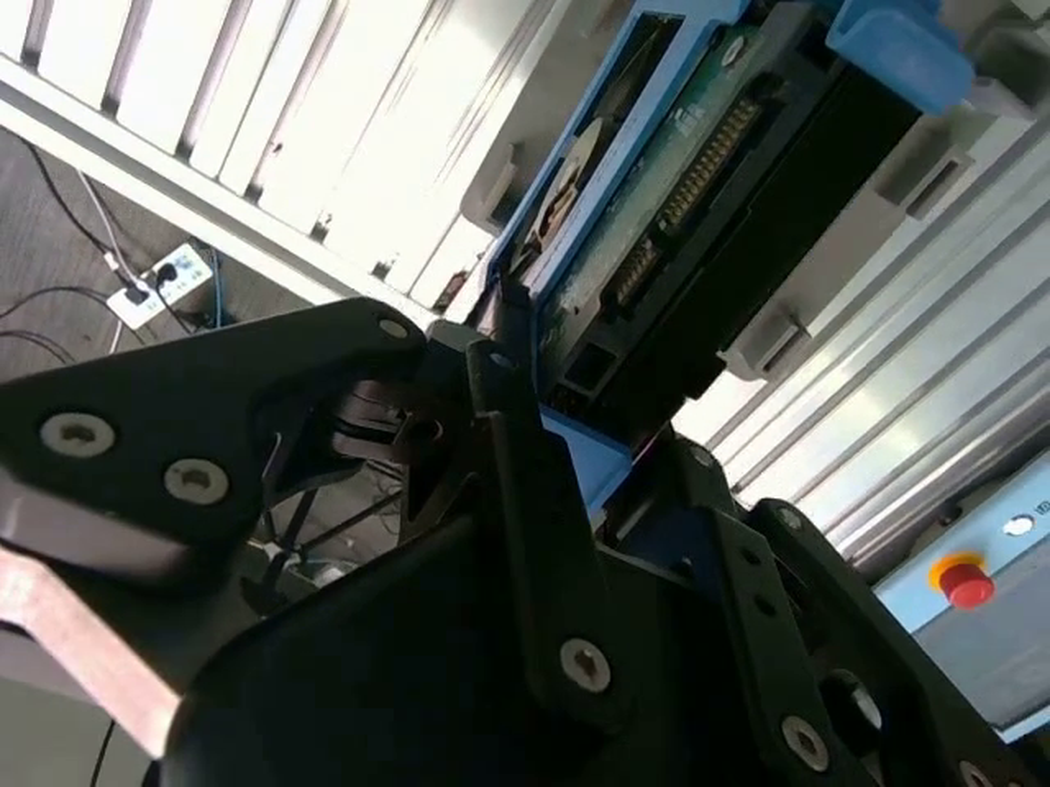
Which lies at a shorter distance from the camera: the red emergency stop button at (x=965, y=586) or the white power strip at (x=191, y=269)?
The red emergency stop button sits closer.
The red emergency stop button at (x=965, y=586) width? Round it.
Approximately 1 inch.
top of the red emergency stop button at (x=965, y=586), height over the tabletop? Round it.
Its top is 2 inches up.
